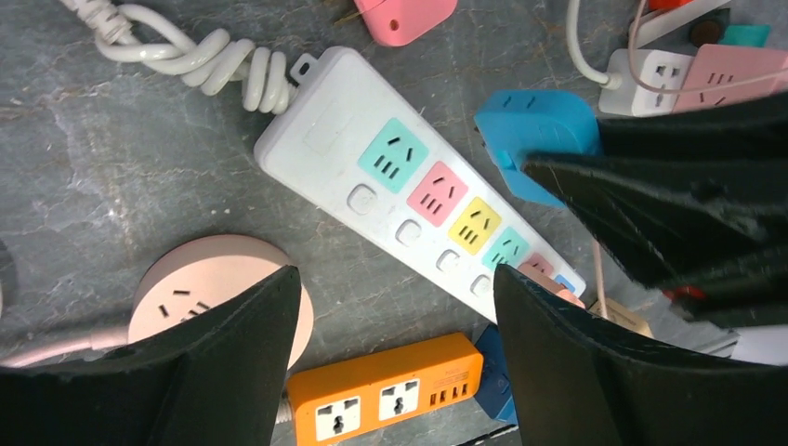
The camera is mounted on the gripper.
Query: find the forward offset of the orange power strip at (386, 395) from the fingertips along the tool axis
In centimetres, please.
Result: 1.4 centimetres.
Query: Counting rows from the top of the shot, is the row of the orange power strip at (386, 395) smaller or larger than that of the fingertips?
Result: Larger.
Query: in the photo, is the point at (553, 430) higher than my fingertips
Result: No.
